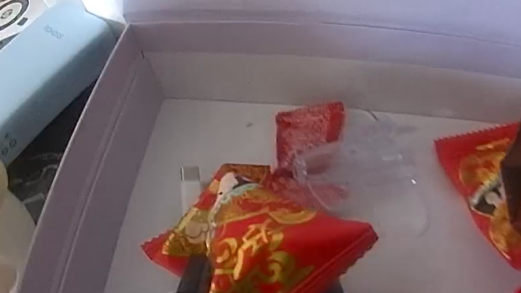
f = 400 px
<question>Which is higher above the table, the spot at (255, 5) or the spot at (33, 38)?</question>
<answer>The spot at (255, 5)</answer>
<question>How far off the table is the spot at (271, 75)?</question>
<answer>2.0 centimetres</answer>
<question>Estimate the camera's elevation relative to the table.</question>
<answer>16.5 centimetres</answer>
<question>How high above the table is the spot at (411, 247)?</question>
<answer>0.0 centimetres</answer>
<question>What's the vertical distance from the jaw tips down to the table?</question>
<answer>3.5 centimetres</answer>
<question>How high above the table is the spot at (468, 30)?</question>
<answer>5.5 centimetres</answer>
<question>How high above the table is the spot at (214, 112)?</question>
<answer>0.0 centimetres</answer>
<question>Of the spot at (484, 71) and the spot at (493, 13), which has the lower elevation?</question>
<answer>The spot at (484, 71)</answer>
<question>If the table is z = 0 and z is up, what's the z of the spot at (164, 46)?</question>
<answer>3.7 centimetres</answer>
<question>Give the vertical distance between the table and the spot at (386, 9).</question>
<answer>5.9 centimetres</answer>
